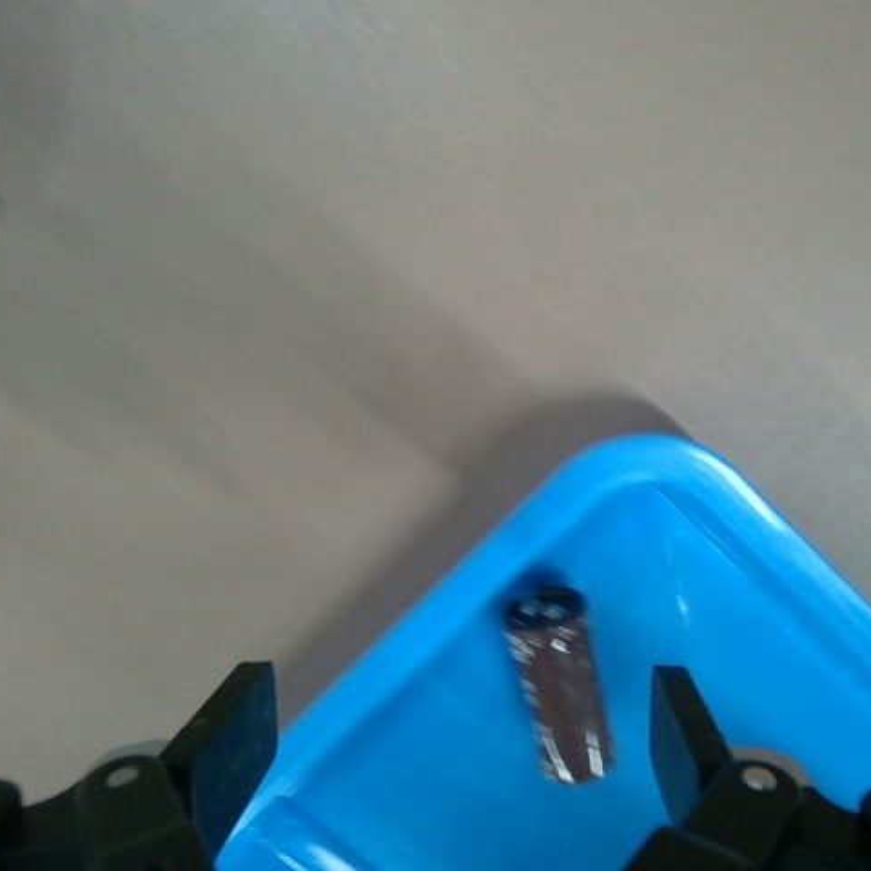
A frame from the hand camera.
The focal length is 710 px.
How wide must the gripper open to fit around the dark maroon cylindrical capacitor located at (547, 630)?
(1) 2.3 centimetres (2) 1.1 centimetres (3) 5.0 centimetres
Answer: (1) 2.3 centimetres
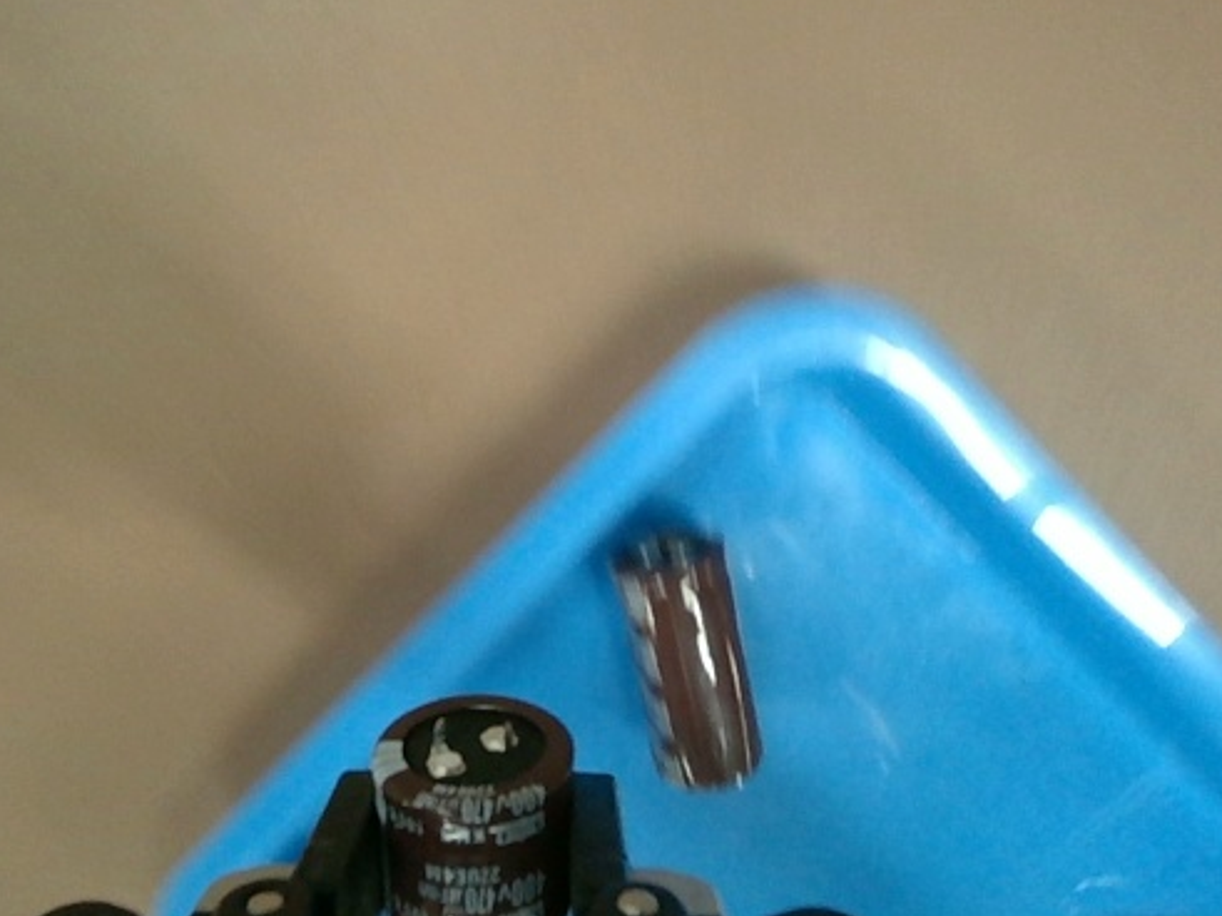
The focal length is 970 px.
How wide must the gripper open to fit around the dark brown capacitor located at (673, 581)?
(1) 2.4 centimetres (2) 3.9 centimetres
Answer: (1) 2.4 centimetres
